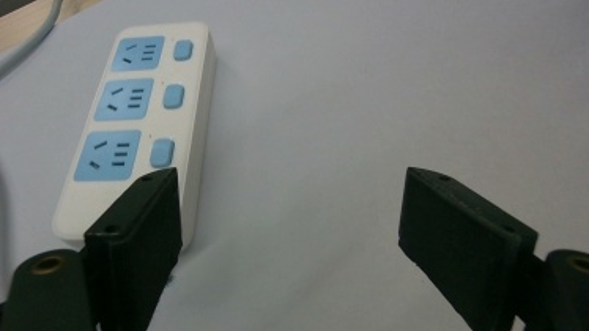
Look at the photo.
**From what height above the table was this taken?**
18.7 cm

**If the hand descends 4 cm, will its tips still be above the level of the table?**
Yes

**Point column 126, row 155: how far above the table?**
2.9 cm

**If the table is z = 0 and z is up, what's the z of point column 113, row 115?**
3.0 cm

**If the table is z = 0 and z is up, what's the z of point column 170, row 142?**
3.1 cm

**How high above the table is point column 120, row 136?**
3.0 cm

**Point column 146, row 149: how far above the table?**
2.9 cm

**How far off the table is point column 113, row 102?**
3.0 cm

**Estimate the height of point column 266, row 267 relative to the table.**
0.0 cm

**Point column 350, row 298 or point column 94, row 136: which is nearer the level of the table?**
Point column 350, row 298

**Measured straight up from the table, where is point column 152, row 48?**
3.1 cm

